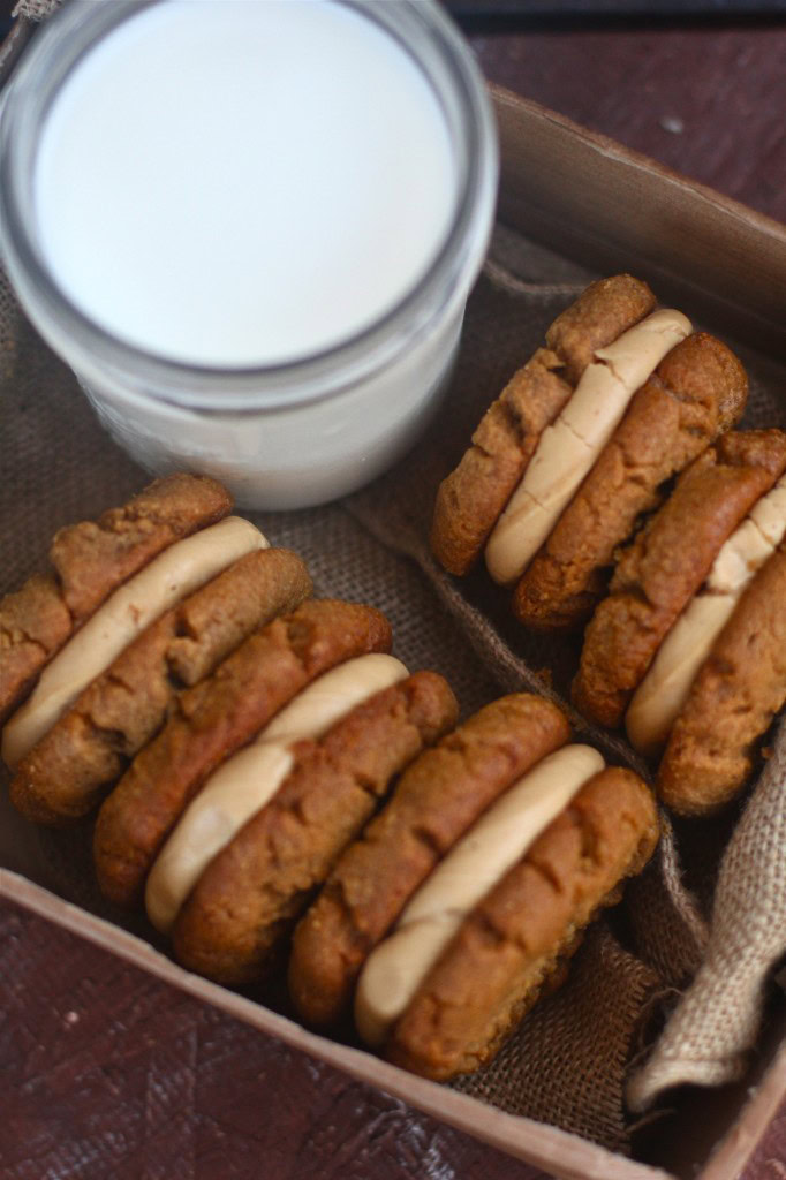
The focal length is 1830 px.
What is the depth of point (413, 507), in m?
0.359
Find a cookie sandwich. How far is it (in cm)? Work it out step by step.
Position in the image: (473, 889)
Opposite edges: (359, 1030), (589, 747)
Span in pixels = sqrt((589 - 359)^2 + (1030 - 747)^2) = 365 px
Real span: about 5.6 cm
Distance from the camera = focal length * real span / span in pixels = 1830 * 5.6 / 365 = 28.1 cm
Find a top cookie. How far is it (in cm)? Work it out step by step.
Position in the image: (632, 478)
Opposite edges: (528, 625), (724, 346)
Span in pixels = sqrt((724 - 528)^2 + (625 - 346)^2) = 341 px
Real span: about 5.6 cm
Distance from the camera = focal length * real span / span in pixels = 1830 * 5.6 / 341 = 30.1 cm
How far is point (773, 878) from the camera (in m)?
0.296
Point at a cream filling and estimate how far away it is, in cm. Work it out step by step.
Position in the image: (463, 885)
Opposite edges: (355, 1022), (580, 746)
Span in pixels = sqrt((580 - 355)^2 + (1022 - 746)^2) = 356 px
Real span: about 5.4 cm
Distance from the camera = focal length * real span / span in pixels = 1830 * 5.4 / 356 = 27.8 cm
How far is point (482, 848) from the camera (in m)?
0.275
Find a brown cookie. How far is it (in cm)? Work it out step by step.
Position in the image: (412, 844)
Opposite edges: (292, 997), (533, 697)
Span in pixels = sqrt((533 - 292)^2 + (997 - 697)^2) = 385 px
Real span: about 5.9 cm
Distance from the camera = focal length * real span / span in pixels = 1830 * 5.9 / 385 = 28.0 cm
